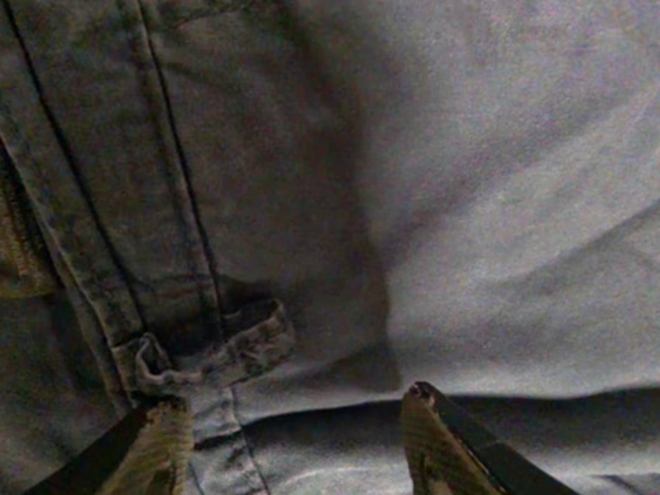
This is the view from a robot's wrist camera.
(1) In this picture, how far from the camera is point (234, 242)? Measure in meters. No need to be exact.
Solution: Depth: 0.09 meters.
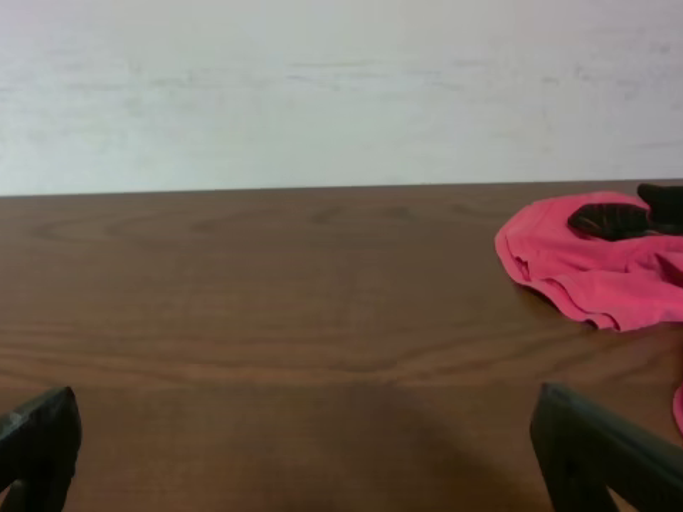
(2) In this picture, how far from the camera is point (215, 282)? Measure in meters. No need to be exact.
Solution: Depth: 0.43 meters.
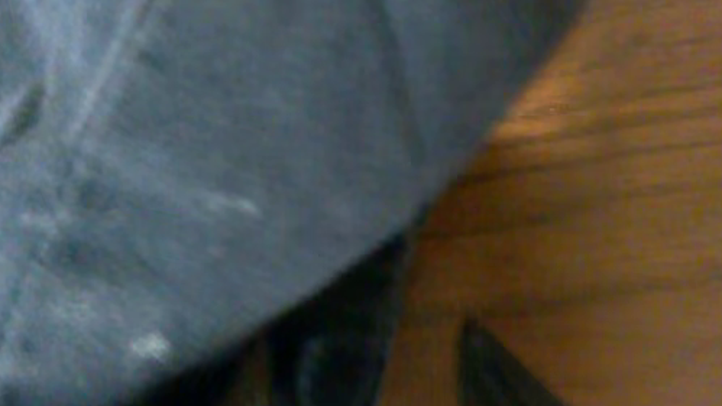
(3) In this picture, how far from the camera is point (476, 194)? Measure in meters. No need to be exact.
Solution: Depth: 0.10 meters.
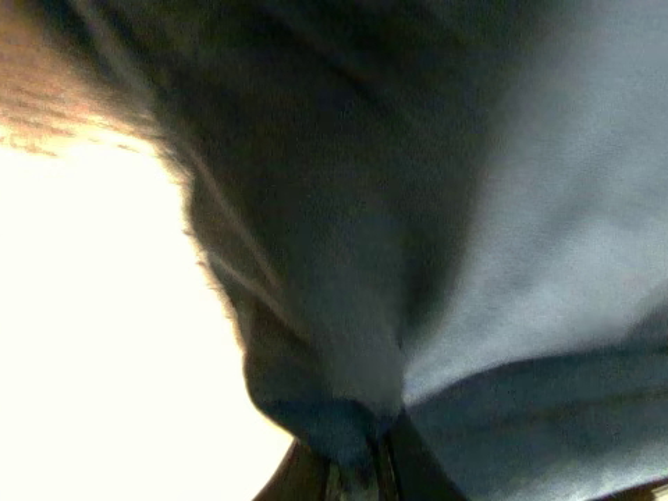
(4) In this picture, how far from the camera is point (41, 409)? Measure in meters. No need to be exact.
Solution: Depth: 0.13 meters.
